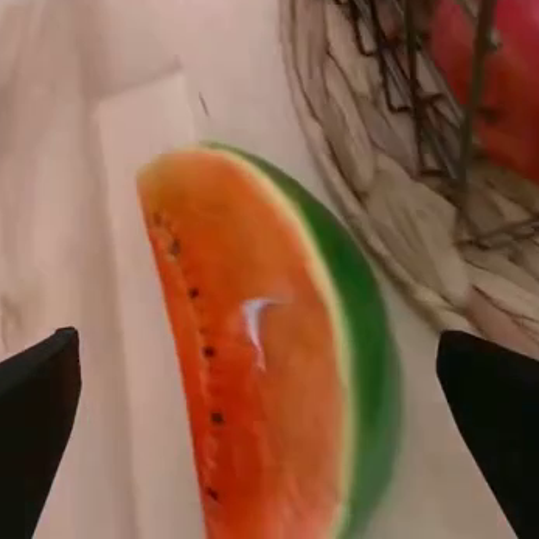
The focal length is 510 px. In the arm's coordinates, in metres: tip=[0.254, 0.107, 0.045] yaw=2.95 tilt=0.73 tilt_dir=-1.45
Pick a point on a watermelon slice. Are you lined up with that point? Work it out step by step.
Watermelon slice: at (277, 311)
Spot straight below the gripper: (284, 362)
Error right in the picture: about -0.001 m
Error up in the picture: about 0.013 m
Picture right, in the arm's axes = (cos(yaw), sin(yaw)) = (cos(2.95), sin(2.95)) = (-0.982, 0.190)
Picture up, in the arm's axes = (-sin(yaw), cos(yaw)) = (-0.190, -0.982)
Move = error right * picture right + error up * picture up = -0.001 * (-0.982, 0.190) + 0.013 * (-0.190, -0.982) = (-0.001, -0.013) m
New position = tip + move = (0.254, 0.107) + (-0.001, -0.013) = (0.253, 0.094) m
Length of the move = sqrt((-0.001)^2 + (-0.013)^2) = 0.013 m
Lined up (within 0.02 m)? 0.013 < 0.02, so yes
